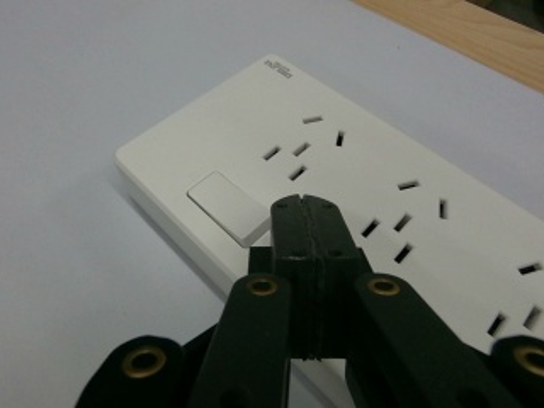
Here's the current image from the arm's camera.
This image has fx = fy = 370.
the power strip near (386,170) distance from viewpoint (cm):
13.1
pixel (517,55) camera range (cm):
24.4
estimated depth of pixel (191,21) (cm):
22.3
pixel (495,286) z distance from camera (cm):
10.8
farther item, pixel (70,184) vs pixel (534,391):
pixel (70,184)
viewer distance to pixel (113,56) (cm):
20.4
